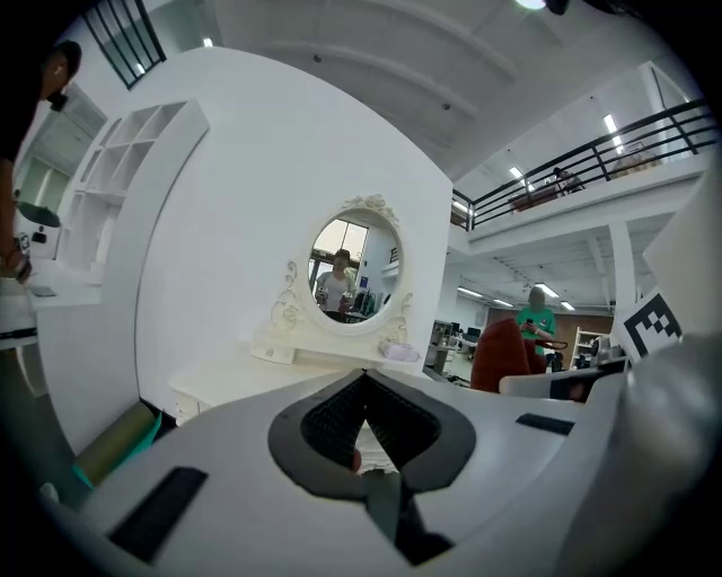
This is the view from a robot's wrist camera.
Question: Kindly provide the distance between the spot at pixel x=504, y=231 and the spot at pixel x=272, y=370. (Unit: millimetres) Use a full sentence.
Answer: The straight-line distance between the spot at pixel x=504, y=231 and the spot at pixel x=272, y=370 is 3496 millimeters.

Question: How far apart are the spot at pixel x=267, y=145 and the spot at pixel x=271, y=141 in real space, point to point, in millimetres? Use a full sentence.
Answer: The 3D distance between the spot at pixel x=267, y=145 and the spot at pixel x=271, y=141 comes to 37 millimeters.

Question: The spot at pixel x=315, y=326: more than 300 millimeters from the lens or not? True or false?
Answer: true

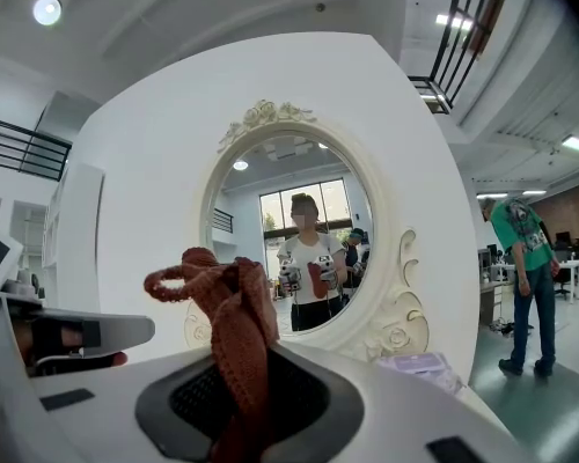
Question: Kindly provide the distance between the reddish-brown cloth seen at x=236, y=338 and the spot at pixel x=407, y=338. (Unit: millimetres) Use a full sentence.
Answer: The straight-line distance between the reddish-brown cloth seen at x=236, y=338 and the spot at pixel x=407, y=338 is 359 millimeters.

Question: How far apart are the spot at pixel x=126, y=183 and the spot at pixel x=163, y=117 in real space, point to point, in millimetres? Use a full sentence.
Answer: The 3D distance between the spot at pixel x=126, y=183 and the spot at pixel x=163, y=117 comes to 327 millimeters.

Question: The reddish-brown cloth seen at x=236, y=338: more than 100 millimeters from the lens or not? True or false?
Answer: false

